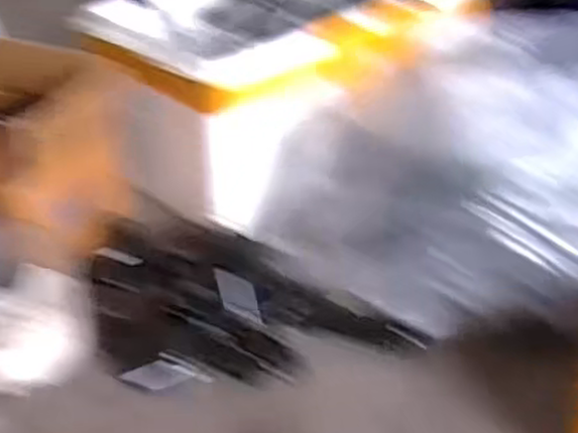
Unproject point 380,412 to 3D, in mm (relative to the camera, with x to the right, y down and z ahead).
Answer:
(60, 134, 525)

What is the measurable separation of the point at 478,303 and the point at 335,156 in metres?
0.148

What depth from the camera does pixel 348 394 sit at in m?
0.536

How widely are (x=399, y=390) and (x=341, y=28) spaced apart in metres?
0.323

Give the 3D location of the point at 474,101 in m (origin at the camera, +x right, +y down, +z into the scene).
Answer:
(0.124, -0.079, 0.542)

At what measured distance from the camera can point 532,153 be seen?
20.75 inches

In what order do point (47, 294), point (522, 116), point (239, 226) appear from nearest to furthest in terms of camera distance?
1. point (522, 116)
2. point (47, 294)
3. point (239, 226)

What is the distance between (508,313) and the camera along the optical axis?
0.546 m

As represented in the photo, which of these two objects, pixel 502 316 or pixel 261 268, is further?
pixel 261 268

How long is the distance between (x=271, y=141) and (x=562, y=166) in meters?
0.234

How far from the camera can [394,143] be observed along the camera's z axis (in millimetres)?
553

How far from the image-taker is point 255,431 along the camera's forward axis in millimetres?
508

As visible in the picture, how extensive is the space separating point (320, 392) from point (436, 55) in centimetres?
31.1

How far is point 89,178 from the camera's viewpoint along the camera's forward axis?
669 millimetres

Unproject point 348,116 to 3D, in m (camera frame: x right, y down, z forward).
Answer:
(0.042, -0.075, 0.582)

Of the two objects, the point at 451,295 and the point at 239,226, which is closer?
the point at 451,295

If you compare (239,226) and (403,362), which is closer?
(403,362)

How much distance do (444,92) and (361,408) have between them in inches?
8.93

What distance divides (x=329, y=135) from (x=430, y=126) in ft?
0.267

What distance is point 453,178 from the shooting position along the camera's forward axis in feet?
1.751

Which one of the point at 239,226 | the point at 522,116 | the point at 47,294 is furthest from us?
the point at 239,226

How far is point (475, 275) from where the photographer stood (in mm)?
541

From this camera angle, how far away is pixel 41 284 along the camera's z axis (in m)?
0.593
